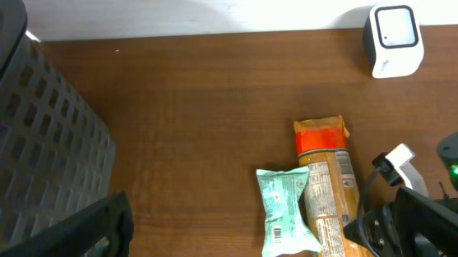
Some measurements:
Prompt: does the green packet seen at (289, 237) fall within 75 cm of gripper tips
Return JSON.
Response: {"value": true}

